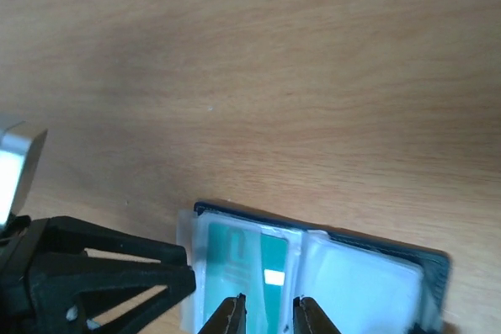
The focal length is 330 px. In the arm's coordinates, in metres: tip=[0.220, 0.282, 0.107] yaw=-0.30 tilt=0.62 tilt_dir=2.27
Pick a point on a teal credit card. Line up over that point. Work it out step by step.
Teal credit card: at (246, 259)
Spot straight below the gripper: (357, 244)
Error right in the image ≈ -0.068 m
Error up in the image ≈ -0.018 m
Image right, in the arm's axes = (cos(yaw), sin(yaw)) = (cos(-0.30), sin(-0.30)) = (0.955, -0.296)
Image up, in the arm's axes = (-sin(yaw), cos(yaw)) = (0.296, 0.955)
Move = error right * image right + error up * image up = -0.068 * (0.955, -0.296) + (-0.018) * (0.296, 0.955) = (-0.070, 0.003) m
New position = tip + move = (0.220, 0.282) + (-0.070, 0.003) = (0.150, 0.285) m
Length of the move = sqrt((-0.070)^2 + 0.003^2) = 0.070 m
Already lined up (within 0.02 m)? 0.070 >= 0.02, so no
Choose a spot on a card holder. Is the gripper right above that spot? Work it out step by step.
Card holder: at (381, 288)
Spot straight below the gripper: (357, 244)
Error right in the image ≈ 0.013 m
Error up in the image ≈ -0.019 m
Image right, in the arm's axes = (cos(yaw), sin(yaw)) = (cos(-0.30), sin(-0.30)) = (0.955, -0.296)
Image up, in the arm's axes = (-sin(yaw), cos(yaw)) = (0.296, 0.955)
Move = error right * image right + error up * image up = 0.013 * (0.955, -0.296) + (-0.019) * (0.296, 0.955) = (0.007, -0.022) m
New position = tip + move = (0.220, 0.282) + (0.007, -0.022) = (0.227, 0.260) m
Length of the move = sqrt(0.007^2 + (-0.022)^2) = 0.023 m
Lined up (within 0.02 m)? 0.023 >= 0.02, so no
